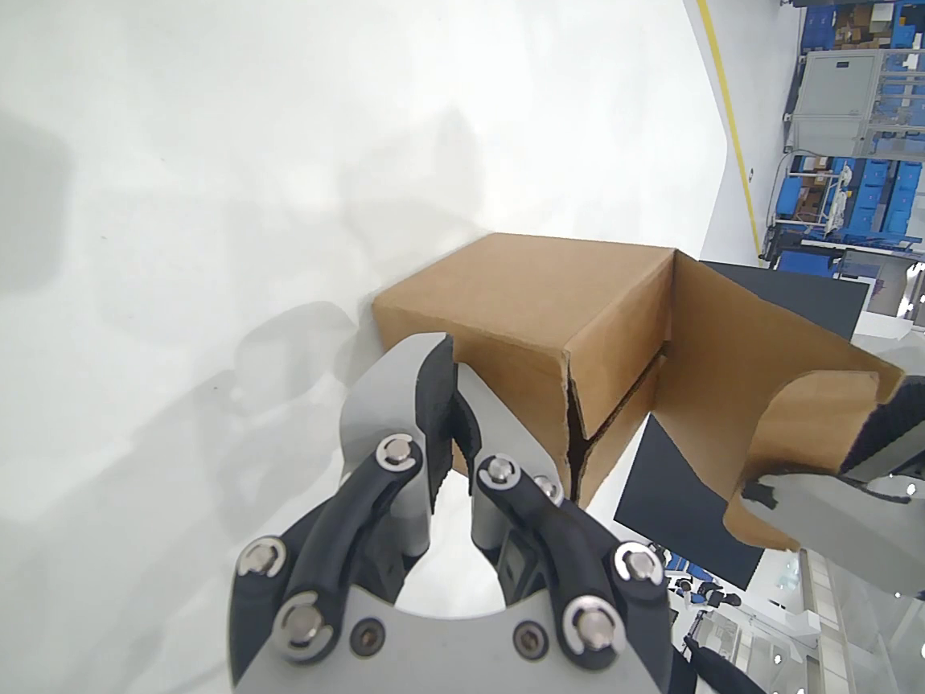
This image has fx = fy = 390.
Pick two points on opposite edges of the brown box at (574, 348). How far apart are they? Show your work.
True size ≈ 13.0 cm
Edges: (424, 268), (790, 463)
Apparent size = sqrt((790 - 424)^2 + (463 - 268)^2) = 415 px
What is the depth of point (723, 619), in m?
4.740
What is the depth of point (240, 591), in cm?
6.5
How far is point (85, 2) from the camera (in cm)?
6.9
